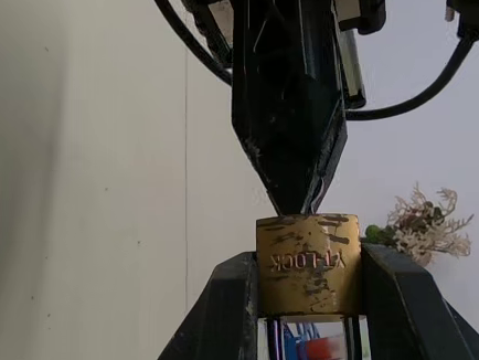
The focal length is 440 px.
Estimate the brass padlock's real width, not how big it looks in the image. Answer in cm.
2.2 cm
